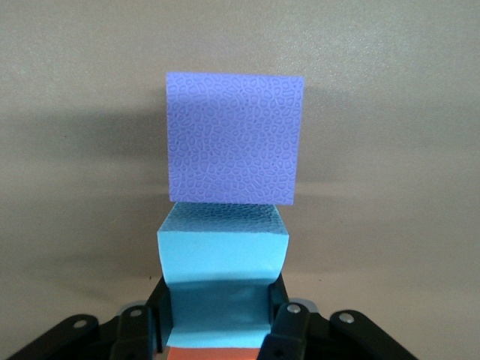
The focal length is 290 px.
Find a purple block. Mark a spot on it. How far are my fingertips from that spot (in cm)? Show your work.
Where the fingertips would meet: pixel (222, 286), depth ≈ 16.4 cm
Purple block: pixel (234, 124), depth ≈ 11.8 cm
Forward = object depth − fingertip depth = 11.8 − 16.4 = -4.6 cm
Right of the fingertips ≈ 0.8 cm
Down from the fingertips ≈ -8.3 cm
Distance = √(forward² + right² + down²) = √((-4.6)² + 0.8² + (-8.3)²) = 9.5 cm
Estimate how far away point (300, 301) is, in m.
0.219
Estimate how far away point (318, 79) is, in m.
0.176
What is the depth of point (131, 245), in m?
0.207
